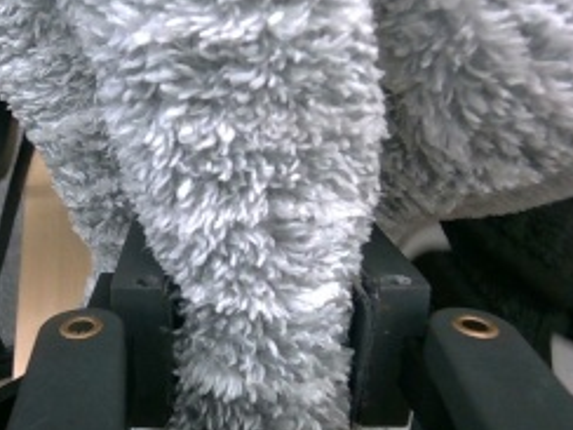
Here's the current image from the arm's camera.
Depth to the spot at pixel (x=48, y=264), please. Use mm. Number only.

327

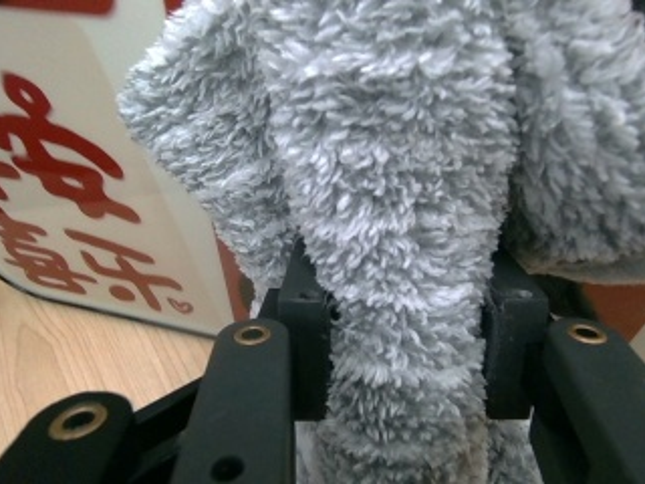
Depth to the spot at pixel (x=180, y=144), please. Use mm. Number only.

87

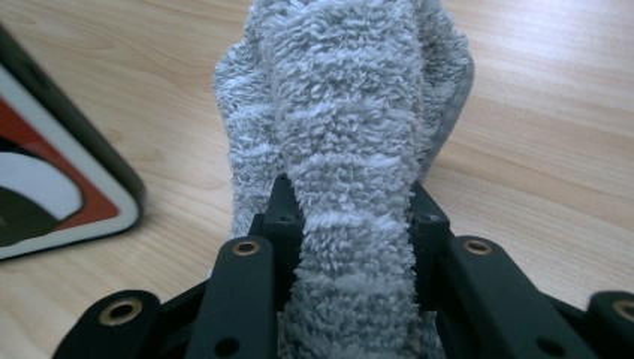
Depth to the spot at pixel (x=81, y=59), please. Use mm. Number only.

251

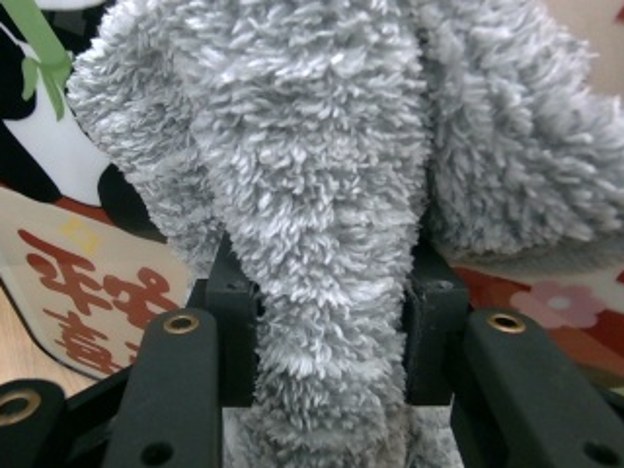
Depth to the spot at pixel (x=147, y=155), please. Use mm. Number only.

85

